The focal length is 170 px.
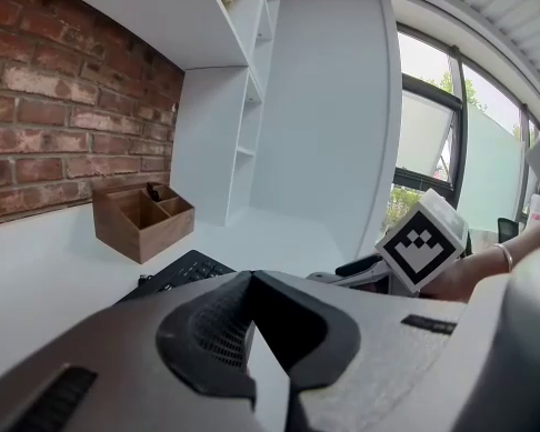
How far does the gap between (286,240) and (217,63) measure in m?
0.589

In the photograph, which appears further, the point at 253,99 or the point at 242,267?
the point at 253,99

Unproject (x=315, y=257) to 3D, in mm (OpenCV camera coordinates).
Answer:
(122, 112, 458)

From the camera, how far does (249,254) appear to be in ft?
1.330

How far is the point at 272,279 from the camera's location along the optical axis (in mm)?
102

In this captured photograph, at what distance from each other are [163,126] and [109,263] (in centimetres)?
50.3

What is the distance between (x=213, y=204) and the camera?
1.660 feet

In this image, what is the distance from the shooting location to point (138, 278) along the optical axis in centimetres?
23.5

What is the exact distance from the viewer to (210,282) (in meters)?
0.094

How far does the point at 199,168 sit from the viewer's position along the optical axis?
47.8 cm

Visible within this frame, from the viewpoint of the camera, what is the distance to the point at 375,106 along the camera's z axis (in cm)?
85.4

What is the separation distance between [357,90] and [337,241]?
985 millimetres

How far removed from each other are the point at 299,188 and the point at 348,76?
2.600 feet

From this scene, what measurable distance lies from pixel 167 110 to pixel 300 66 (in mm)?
859

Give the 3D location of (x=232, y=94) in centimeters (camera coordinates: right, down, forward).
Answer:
(-10.2, -35.2, 40.3)

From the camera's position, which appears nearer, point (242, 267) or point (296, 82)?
point (242, 267)

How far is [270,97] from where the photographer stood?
86.0 cm

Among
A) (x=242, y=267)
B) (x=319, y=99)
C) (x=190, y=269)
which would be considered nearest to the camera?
(x=190, y=269)

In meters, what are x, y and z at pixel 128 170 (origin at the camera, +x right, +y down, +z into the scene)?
(-0.432, -0.128, 0.395)

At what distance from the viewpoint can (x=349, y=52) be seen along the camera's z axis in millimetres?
749

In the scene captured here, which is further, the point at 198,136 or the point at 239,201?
the point at 239,201

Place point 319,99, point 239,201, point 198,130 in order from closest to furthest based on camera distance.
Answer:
point 198,130
point 239,201
point 319,99

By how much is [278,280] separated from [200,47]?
1.735 ft
